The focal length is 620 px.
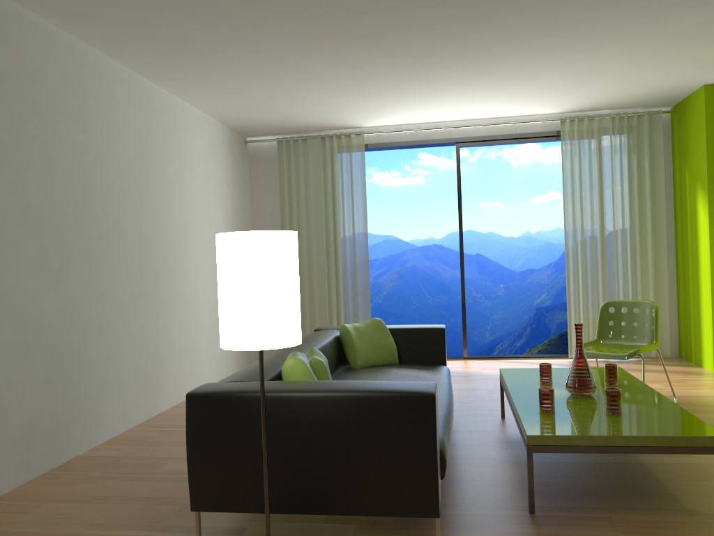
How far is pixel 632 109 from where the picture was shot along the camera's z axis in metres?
6.51

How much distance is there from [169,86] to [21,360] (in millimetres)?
2655

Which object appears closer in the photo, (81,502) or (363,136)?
(81,502)

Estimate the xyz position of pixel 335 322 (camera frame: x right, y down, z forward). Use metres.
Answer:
(-0.24, 0.61, 7.00)

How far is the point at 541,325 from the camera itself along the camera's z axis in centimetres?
1268

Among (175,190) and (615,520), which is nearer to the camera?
(615,520)

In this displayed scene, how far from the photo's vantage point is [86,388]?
12.9 ft

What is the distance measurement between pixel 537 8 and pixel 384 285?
31.3 ft

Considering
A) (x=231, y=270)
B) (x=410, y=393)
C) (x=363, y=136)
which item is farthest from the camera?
(x=363, y=136)

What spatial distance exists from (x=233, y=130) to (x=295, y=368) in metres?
4.64

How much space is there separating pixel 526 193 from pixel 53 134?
10.5 meters

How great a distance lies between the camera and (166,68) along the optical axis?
462 centimetres

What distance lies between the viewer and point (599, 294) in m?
6.56

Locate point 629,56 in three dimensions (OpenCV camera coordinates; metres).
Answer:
(2.10, -1.63, 4.76)

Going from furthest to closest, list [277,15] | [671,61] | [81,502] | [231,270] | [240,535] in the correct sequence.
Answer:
[671,61], [277,15], [81,502], [240,535], [231,270]

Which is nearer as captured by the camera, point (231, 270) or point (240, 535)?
point (231, 270)

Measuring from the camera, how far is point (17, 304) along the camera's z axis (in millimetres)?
3348

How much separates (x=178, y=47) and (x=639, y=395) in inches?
142

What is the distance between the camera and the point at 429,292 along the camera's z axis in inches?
515

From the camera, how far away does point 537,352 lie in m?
12.7

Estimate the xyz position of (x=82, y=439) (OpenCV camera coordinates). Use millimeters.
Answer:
(-1722, 1074, 3880)

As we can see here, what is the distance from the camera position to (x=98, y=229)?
4142 millimetres

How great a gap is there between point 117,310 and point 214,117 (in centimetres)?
260
